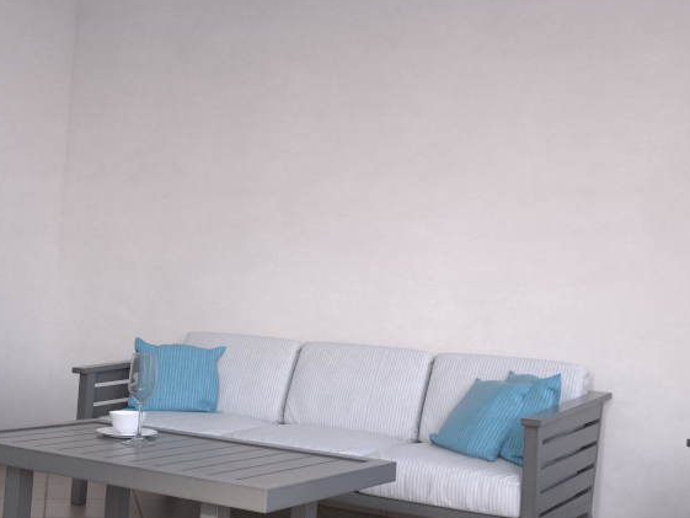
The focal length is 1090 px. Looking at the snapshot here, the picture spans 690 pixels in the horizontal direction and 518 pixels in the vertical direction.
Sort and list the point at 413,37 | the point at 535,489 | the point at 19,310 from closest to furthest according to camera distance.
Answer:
the point at 535,489 < the point at 413,37 < the point at 19,310

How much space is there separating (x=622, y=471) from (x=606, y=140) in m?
1.34

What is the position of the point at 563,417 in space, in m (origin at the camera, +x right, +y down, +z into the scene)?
(0.78, 0.56, 3.91)

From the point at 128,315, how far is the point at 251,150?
1.13 m

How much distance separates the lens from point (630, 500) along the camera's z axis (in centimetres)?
438

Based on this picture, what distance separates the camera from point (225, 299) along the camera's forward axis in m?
5.45

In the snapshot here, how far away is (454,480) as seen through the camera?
388 cm

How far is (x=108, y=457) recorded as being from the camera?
321cm

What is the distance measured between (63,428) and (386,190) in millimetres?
1940

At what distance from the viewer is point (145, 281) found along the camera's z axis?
572 centimetres

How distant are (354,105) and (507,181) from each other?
87 cm

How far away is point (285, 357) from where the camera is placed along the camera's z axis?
16.4 feet

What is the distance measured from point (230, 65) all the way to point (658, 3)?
2163mm

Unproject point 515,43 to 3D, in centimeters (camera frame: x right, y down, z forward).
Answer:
(75, -94, 474)

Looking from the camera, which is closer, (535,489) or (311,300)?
(535,489)

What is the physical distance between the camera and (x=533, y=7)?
470 centimetres

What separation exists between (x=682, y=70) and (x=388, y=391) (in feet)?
5.86

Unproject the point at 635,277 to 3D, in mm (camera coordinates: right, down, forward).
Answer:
(1172, 74, 4416)

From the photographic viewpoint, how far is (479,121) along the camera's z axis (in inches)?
189

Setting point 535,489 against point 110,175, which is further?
point 110,175

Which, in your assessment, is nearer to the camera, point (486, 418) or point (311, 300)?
point (486, 418)

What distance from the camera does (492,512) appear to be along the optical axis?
3.81m

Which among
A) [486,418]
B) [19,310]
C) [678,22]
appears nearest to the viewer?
[486,418]
